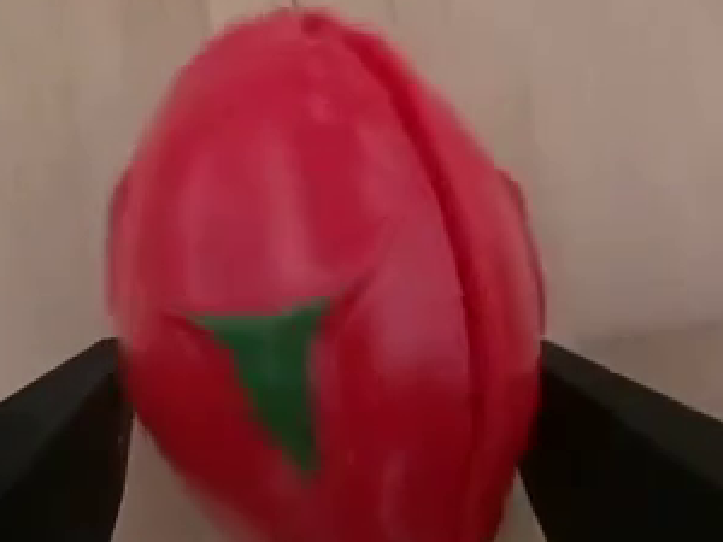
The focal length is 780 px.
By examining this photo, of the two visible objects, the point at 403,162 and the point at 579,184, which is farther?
the point at 579,184

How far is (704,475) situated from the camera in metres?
0.073

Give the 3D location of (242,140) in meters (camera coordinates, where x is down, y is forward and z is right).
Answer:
(-0.014, 0.082, -0.013)

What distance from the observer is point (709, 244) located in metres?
0.122

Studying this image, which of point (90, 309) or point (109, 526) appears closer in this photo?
point (109, 526)

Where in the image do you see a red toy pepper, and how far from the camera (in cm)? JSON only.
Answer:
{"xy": [326, 316], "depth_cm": 7.6}

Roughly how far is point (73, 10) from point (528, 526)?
0.109 meters

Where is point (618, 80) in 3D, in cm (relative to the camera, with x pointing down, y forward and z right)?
(-3.0, 12.6, 3.9)

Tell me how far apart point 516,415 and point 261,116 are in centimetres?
4.3

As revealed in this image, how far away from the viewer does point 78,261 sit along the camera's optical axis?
0.121 meters

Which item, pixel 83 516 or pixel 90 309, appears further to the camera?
pixel 90 309

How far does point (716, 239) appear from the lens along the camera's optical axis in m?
0.123

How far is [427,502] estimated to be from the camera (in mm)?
82

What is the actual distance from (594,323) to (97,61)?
8.9cm

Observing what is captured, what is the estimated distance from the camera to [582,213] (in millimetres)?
123

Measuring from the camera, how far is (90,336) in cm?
11.9

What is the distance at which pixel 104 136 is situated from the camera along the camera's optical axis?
12.3 centimetres

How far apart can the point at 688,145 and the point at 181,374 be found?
0.086 meters
